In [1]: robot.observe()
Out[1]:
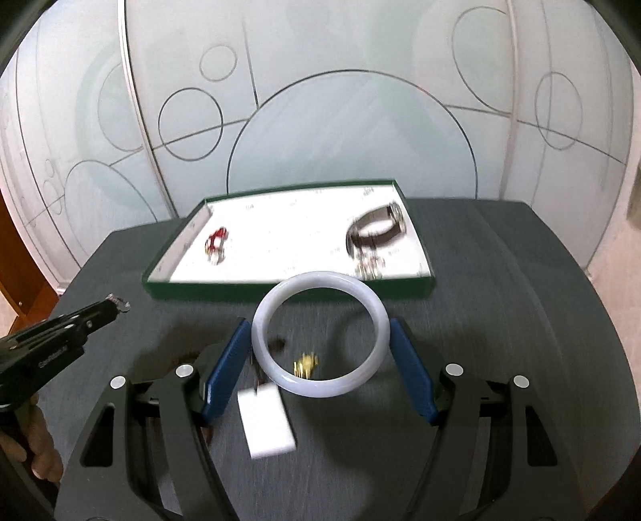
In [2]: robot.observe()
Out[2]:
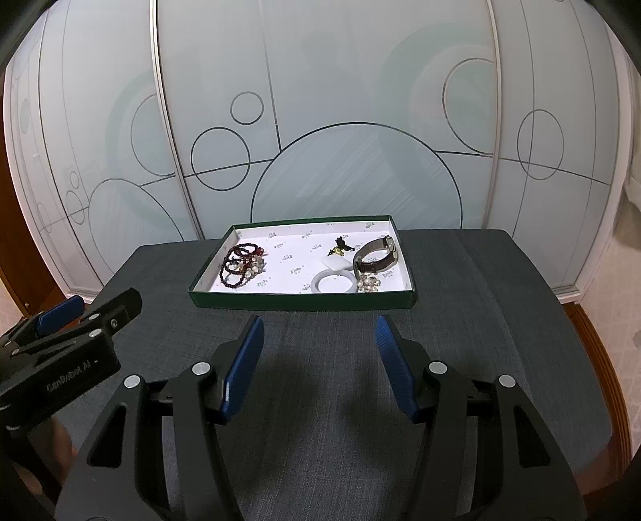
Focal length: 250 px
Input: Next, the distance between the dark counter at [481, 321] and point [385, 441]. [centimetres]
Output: 21.2
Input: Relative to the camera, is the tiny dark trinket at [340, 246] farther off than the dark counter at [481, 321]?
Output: yes
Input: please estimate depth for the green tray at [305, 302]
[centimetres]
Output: 33.0
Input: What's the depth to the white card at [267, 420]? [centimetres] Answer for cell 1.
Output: 15.2
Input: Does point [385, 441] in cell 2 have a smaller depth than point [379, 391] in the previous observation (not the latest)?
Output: no
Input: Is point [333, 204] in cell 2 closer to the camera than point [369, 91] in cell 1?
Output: no
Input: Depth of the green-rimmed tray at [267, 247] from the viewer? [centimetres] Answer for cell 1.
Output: 31.9
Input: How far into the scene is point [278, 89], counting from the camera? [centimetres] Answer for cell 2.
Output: 38.4
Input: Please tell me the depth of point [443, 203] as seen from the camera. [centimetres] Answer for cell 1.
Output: 36.3
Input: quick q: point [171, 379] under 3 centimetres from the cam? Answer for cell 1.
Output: no
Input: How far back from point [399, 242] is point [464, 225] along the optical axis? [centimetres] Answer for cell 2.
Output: 11.5
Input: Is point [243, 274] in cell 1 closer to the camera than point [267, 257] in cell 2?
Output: yes
